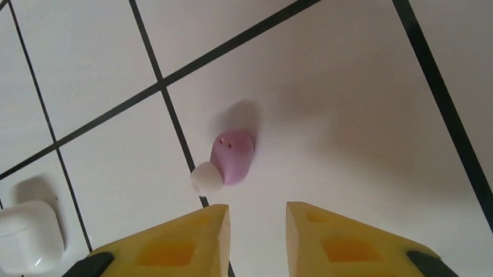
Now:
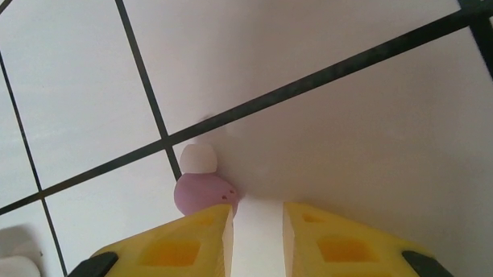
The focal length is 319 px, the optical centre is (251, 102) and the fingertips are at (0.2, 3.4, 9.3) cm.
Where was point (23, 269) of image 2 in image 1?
[41, 211]
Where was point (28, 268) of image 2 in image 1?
[46, 210]
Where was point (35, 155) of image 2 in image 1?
[50, 109]
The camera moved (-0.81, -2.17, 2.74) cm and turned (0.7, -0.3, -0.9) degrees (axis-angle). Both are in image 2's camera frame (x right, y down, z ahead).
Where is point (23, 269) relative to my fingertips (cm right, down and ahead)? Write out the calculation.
In image 1: (41, 211)
Lens distortion: small
Corrected for the turn = (41, 211) rotated by (-0.7, 0.3, 0.9) degrees = (41, 212)
Disparity in y = 212 - 269 = -57 px
Pixels from centre = 212 - 102 = 110 px
Depth = (focal length * move down - pixels from centre * move ahead) / disparity = (319 * (-2.17) - 110 * 2.74) / (-57) = (-692.23 - 301.4) / (-57) = -993.63 / (-57) = 17.4 cm
Right of the camera = (x - centre x) * depth / focal length = (23 - 251) * 17.4 / 319 = -12.4 cm
Down from the camera = (y - centre y) * depth / focal length = (269 - 102) * 17.4 / 319 = 9.1 cm
From the fingertips = (right, down, depth) - fingertips = (-12.4, 9.1, 17.4) - (0.2, 3.4, 9.3) = (-12.6, 5.7, 8.1) cm
Would closing now pinch that exact spot? no
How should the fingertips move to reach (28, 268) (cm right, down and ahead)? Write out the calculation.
In image 1: (46, 210)
Lens distortion: small
Corrected for the turn = (46, 210) rotated by (-0.7, 0.3, 0.9) degrees = (46, 211)
Disparity in y = 211 - 268 = -57 px
Pixels from centre = 211 - 102 = 109 px
Depth = (focal length * move down - pixels from centre * move ahead) / disparity = (319 * (-2.17) - 109 * 2.74) / (-57) = (-692.23 - 298.66) / (-57) = -990.89 / (-57) = 17.4 cm
Right of the camera: about -12.3 cm
Down from the camera: about 9.2 cm
From the fingertips = (right, down, depth) - fingertips = (-12.3, 9.2, 17.4) - (0.2, 3.4, 9.3) = (-12.5, 5.8, 8.1) cm
Would closing now pinch that exact spot? no
